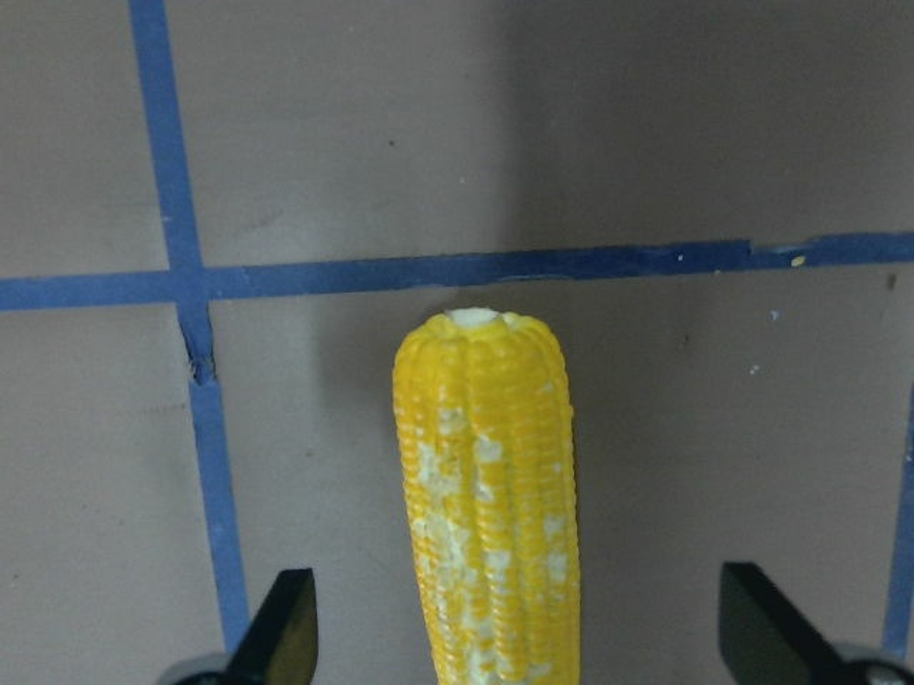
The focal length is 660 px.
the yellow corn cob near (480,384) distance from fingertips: 0.049 m.
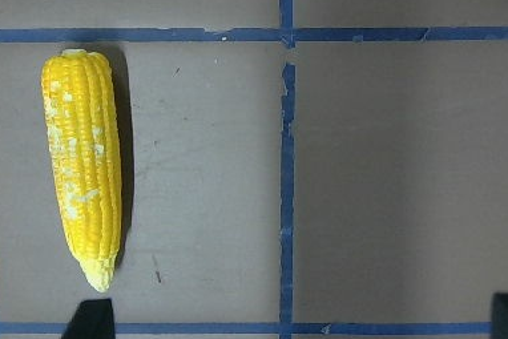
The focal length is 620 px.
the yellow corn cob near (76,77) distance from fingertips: 0.321 m.
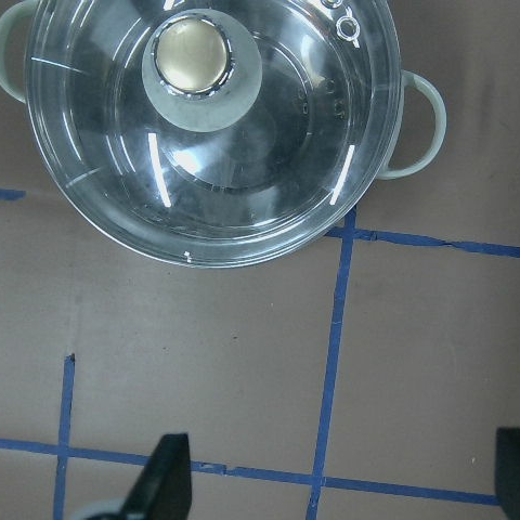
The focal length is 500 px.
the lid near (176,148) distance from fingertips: 0.314 m.
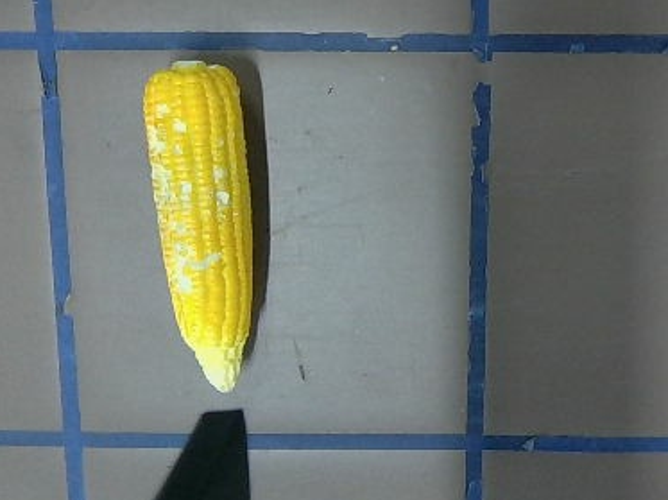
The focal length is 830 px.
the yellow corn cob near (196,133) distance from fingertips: 0.313 m.
